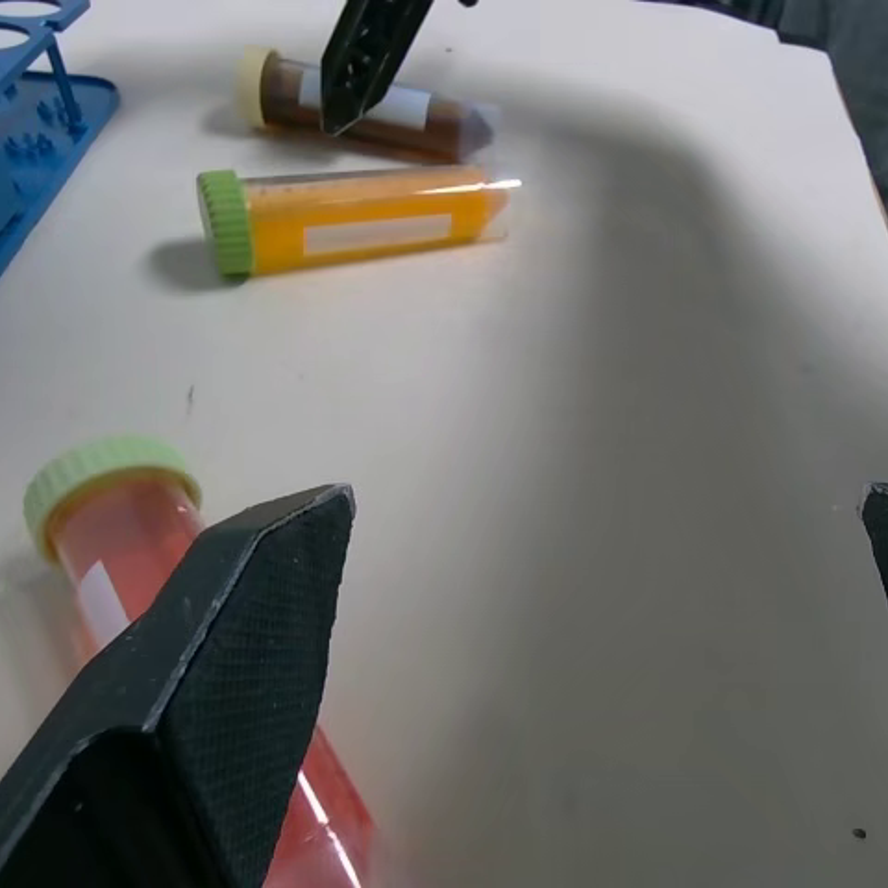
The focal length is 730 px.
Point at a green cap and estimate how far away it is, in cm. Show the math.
Position in the image: (221, 189)
Edge pixels: (218, 171), (234, 274)
Apparent span = sqrt((234 - 218)^2 + (274 - 171)^2) = 104 px
True span: about 3.3 cm
Depth = focal length * true span / apparent span = 730 * 3.3 / 104 = 23.2 cm
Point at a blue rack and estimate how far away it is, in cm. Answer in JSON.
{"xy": [24, 124], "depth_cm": 27.4}
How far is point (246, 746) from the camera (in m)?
0.067
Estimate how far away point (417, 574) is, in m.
0.175
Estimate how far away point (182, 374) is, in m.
0.213
